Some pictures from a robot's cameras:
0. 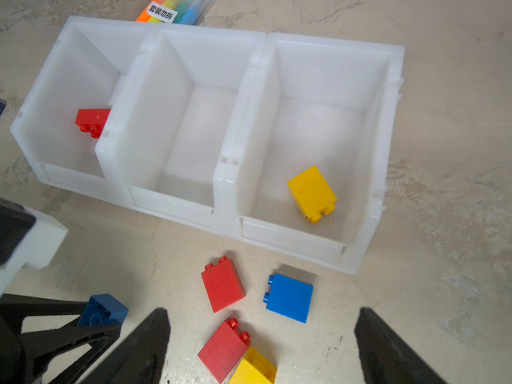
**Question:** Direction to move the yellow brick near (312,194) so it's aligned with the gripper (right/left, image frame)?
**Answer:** left

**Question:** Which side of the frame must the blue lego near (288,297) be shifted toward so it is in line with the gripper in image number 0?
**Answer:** left

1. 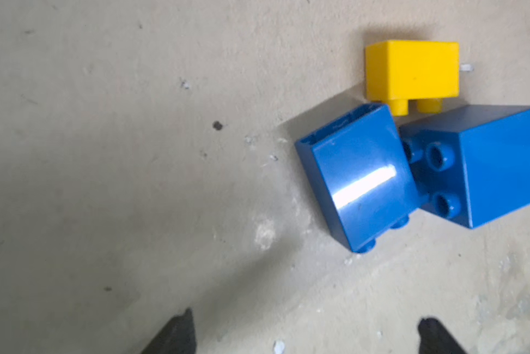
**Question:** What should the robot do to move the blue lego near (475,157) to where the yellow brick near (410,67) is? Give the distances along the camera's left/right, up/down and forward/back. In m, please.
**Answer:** left 0.019, up 0.029, forward 0.008

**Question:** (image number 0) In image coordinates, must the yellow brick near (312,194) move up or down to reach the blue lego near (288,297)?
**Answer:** down

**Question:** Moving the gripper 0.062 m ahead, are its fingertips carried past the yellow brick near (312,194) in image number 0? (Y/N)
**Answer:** N

